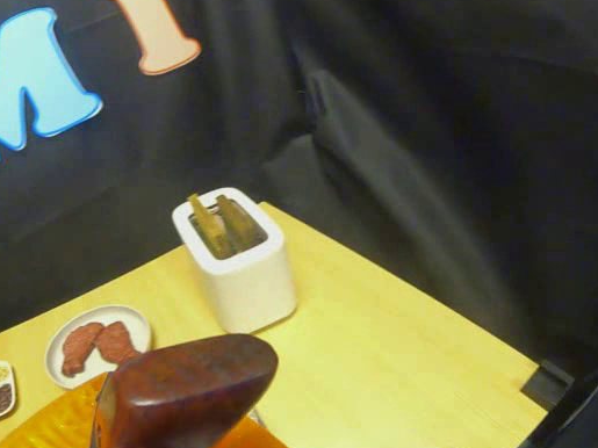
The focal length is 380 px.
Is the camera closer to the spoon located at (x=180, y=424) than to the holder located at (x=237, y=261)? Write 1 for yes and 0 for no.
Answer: 1
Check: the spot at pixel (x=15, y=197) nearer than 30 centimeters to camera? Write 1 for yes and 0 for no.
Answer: 0
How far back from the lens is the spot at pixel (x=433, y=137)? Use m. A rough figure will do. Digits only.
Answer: 0.80
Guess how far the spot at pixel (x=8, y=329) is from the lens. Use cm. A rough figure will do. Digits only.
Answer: 63
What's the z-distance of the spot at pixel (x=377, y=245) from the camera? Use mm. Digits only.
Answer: 990
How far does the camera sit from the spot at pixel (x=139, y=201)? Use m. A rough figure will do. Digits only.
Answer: 0.80
